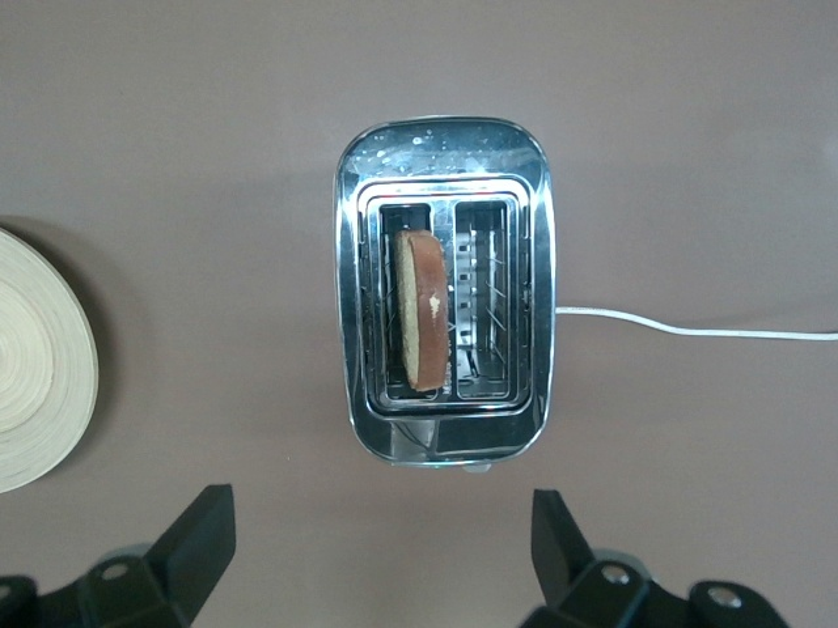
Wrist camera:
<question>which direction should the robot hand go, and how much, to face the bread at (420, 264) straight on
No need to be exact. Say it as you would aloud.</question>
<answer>right: one centimetre, up: seven centimetres</answer>
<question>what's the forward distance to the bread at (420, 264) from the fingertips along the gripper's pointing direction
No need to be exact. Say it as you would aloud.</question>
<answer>fifteen centimetres</answer>
